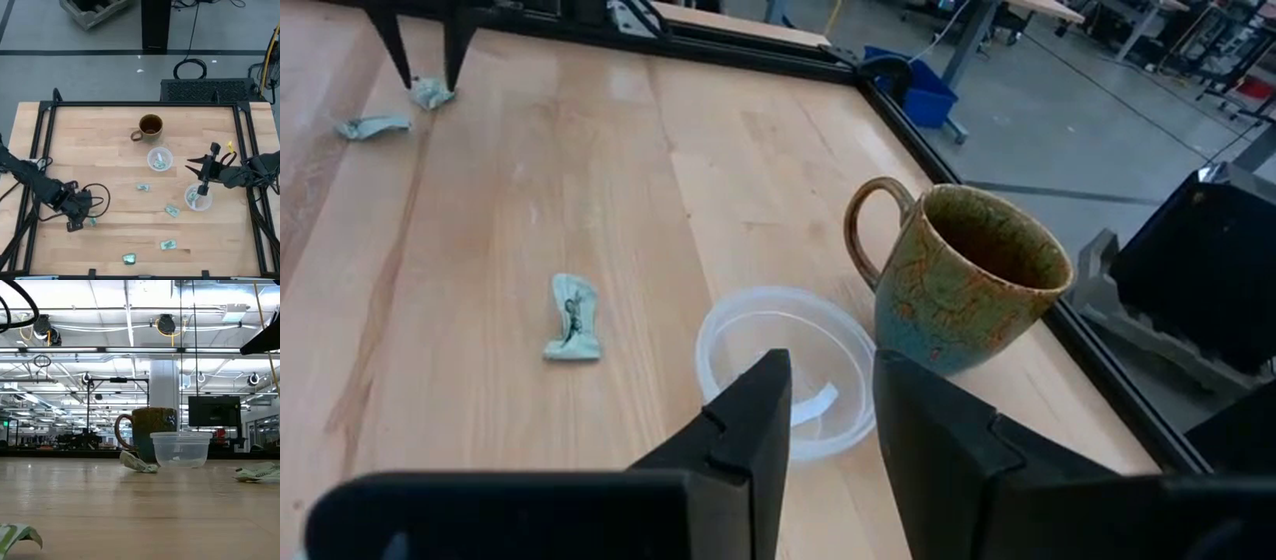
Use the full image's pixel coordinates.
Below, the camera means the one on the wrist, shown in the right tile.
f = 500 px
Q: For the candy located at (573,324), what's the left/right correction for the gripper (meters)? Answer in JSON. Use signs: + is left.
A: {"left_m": 0.136}
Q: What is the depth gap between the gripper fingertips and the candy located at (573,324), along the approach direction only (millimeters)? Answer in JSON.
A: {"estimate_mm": 173}
